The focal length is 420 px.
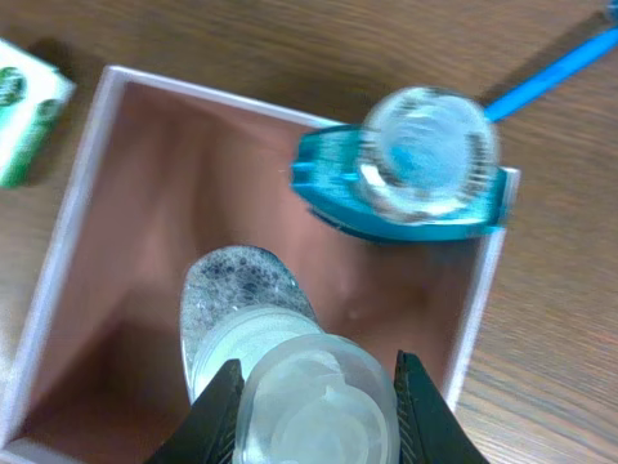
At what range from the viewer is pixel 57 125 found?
11.46 inches

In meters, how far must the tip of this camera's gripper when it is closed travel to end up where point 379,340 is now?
0.184

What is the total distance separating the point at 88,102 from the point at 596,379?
15.07 inches

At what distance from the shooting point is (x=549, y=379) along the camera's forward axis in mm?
263

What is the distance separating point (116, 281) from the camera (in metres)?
0.259

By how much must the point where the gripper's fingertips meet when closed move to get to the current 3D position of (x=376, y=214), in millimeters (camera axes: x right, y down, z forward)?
(25, -40, 41)

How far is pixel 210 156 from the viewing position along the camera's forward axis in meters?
0.281

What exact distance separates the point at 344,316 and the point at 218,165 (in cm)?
13.0

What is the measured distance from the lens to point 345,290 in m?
0.272

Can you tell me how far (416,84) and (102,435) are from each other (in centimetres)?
28.5

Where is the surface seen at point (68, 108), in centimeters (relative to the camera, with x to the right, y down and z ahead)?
(-17.2, -8.8, 29.1)

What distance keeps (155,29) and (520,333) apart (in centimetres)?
31.9

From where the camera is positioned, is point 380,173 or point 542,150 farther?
point 542,150

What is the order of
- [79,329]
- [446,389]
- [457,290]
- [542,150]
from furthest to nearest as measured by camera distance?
[542,150]
[79,329]
[457,290]
[446,389]

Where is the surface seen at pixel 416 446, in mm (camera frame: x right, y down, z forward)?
(17, 33, 65)

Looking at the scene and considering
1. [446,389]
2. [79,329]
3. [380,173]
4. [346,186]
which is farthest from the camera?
[79,329]

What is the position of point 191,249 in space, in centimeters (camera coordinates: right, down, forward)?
(-7.9, 1.2, 27.9)

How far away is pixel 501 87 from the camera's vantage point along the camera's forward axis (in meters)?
0.273

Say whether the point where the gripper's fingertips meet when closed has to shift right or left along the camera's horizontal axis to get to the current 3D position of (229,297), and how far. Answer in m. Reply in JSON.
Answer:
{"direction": "left", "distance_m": 0.027}

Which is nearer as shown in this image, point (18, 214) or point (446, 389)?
point (446, 389)

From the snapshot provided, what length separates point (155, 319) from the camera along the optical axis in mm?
278

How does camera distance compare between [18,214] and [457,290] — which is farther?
[18,214]

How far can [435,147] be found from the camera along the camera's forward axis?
100 mm

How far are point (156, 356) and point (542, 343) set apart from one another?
249mm

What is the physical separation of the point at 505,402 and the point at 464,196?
0.718ft

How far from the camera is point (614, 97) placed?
0.880 ft

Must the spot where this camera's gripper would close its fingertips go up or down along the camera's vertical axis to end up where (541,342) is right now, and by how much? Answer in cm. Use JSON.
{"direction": "down", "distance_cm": 3.4}
